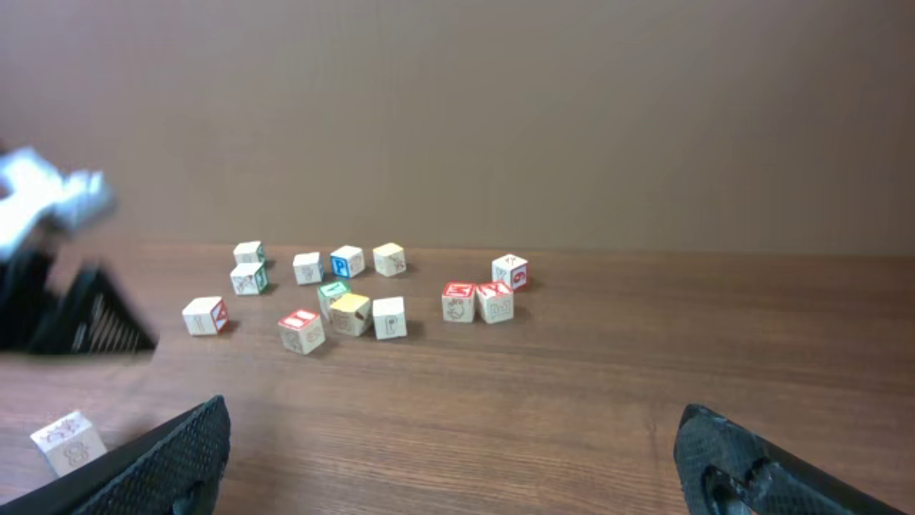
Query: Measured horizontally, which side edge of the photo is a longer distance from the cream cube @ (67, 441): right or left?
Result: right
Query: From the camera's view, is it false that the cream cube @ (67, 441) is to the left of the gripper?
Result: no
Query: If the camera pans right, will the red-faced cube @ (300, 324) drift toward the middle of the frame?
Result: no
